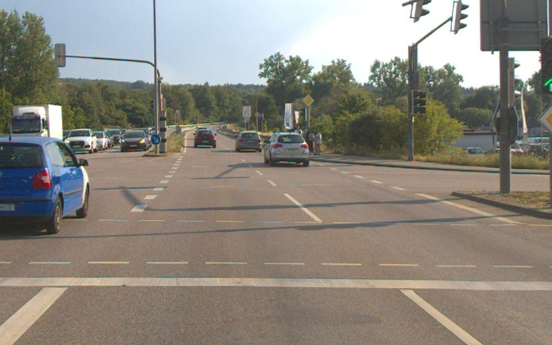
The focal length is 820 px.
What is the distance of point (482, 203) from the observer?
18.8 metres

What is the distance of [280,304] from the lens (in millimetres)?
7454

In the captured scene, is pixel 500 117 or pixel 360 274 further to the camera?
pixel 500 117

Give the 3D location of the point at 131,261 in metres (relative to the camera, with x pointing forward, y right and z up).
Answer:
(9.88, -1.74, -1.01)

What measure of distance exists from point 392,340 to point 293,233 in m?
6.65

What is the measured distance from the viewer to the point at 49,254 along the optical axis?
1049cm

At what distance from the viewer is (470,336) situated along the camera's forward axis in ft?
21.4

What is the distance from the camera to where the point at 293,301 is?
7.62m

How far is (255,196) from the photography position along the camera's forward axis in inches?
780

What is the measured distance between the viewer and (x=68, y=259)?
10.0 m

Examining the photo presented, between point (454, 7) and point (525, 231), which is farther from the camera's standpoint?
point (454, 7)

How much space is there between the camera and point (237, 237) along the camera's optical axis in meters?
12.3

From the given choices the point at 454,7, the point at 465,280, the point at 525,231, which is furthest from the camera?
the point at 454,7

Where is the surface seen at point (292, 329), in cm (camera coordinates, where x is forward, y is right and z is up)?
(649, 12, -117)

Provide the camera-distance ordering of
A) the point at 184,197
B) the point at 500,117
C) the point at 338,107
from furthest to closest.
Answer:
the point at 338,107 > the point at 500,117 > the point at 184,197

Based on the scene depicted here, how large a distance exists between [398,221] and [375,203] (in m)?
3.52

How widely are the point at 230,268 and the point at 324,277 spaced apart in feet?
3.80

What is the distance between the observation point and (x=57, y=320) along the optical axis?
6.72 metres

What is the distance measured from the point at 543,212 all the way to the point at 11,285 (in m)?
11.4

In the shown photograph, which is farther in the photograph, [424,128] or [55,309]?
[424,128]

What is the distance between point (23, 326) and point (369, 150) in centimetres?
3918

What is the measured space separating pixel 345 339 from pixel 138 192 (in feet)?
50.2

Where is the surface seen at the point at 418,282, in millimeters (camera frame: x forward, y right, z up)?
(8780, 1491, -1097)
